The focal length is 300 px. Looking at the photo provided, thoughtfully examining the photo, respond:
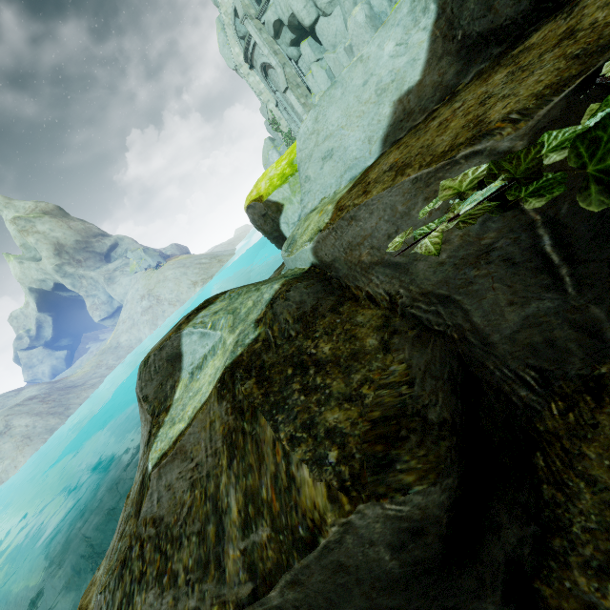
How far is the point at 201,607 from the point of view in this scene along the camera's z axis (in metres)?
1.54

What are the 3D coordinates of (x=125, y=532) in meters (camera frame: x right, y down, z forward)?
(-1.31, 1.66, 2.23)

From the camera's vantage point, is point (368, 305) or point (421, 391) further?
point (368, 305)

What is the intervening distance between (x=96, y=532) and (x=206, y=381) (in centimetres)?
2397

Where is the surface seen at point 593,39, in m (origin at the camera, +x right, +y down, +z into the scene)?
(1.29, -1.19, 1.37)

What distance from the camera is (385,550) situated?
3.91 ft

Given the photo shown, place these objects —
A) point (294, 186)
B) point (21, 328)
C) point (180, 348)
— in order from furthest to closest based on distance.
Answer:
point (21, 328) > point (294, 186) > point (180, 348)

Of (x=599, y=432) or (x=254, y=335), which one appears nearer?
(x=599, y=432)

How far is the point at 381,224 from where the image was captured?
2068 millimetres

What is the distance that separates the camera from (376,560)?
1.21m

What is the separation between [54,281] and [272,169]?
65.0 metres

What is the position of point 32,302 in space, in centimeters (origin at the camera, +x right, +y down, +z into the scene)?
(-5030, -44, 5638)

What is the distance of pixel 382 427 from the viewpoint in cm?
144

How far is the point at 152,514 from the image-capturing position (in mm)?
2051

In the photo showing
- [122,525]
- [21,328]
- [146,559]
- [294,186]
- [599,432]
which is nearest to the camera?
[599,432]

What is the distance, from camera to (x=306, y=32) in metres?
27.5

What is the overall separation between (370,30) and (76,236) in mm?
55338

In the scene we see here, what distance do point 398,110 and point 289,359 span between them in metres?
2.36

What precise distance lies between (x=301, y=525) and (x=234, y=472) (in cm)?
61

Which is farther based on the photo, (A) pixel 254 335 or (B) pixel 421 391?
(A) pixel 254 335

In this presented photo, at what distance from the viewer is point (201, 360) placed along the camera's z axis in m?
2.97

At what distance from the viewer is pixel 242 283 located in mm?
41406

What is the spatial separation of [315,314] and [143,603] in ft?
6.66
